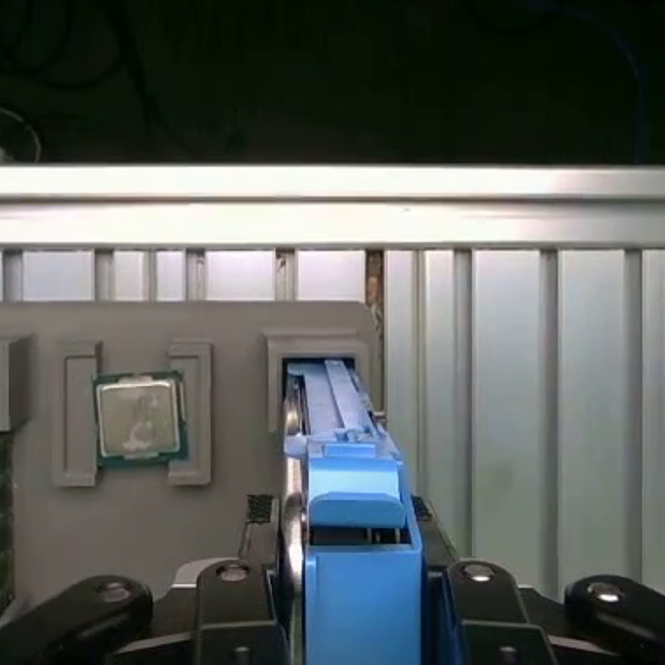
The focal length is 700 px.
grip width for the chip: 1.4 inches
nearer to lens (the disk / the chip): The disk
